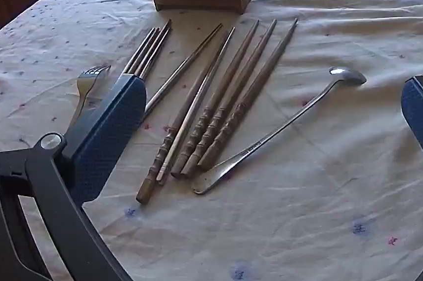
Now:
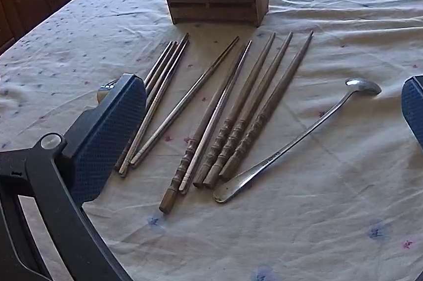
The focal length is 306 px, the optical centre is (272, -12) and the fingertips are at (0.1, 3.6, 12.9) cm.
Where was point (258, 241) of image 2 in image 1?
[237, 235]
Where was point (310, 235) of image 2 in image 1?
[291, 230]
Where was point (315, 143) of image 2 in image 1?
[297, 133]
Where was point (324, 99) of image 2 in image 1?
[307, 88]
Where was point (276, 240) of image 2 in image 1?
[256, 234]
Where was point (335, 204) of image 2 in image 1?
[317, 198]
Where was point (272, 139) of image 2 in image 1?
[253, 128]
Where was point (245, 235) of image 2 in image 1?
[223, 229]
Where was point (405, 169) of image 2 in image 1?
[391, 162]
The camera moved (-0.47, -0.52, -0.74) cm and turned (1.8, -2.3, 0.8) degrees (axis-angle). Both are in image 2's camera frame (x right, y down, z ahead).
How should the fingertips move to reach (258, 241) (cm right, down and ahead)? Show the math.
In image 1: (237, 235)
Lens distortion: too large to triangulate
Depth by eye ≈ 13.7 cm
Right of the camera ≈ -0.9 cm
Down from the camera ≈ 15.4 cm
From the fingertips = (right, down, depth) - fingertips = (-0.9, 15.4, 13.7) - (0.1, 3.6, 12.9) = (-1.0, 11.8, 0.8) cm
If I closed now, would that point be between the fingertips? no
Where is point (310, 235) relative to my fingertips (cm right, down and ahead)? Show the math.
In image 1: (291, 230)
Lens distortion: too large to triangulate
Depth by eye ≈ 13.8 cm
Right of the camera ≈ 2.3 cm
Down from the camera ≈ 15.0 cm
From the fingertips = (right, down, depth) - fingertips = (2.3, 15.0, 13.8) - (0.1, 3.6, 12.9) = (2.2, 11.4, 0.9) cm
If I closed now, would that point be between the fingertips? no
